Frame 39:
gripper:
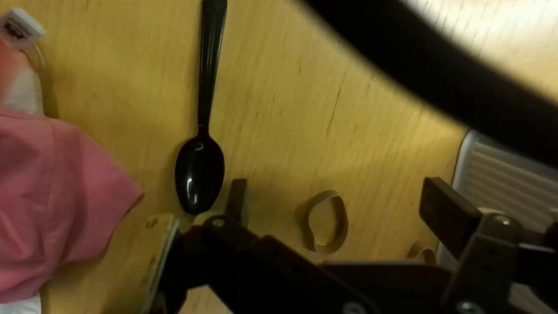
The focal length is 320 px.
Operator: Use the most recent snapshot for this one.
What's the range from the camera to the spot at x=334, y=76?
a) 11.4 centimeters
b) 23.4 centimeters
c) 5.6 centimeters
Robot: b
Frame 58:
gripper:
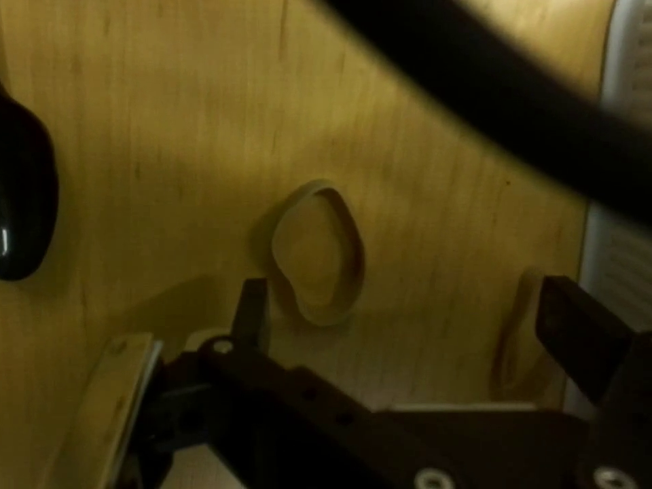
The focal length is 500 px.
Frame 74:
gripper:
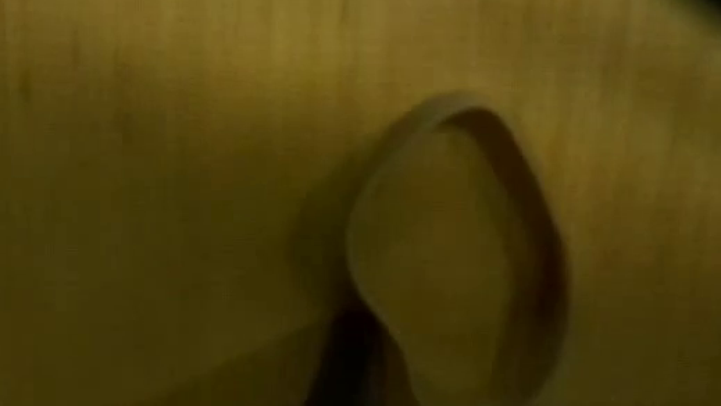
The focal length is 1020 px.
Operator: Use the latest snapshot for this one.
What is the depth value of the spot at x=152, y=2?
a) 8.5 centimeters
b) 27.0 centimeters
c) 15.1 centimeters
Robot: c
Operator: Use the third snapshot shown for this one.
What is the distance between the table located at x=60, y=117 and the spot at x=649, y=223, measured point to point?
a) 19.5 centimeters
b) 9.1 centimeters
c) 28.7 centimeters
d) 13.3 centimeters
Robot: b
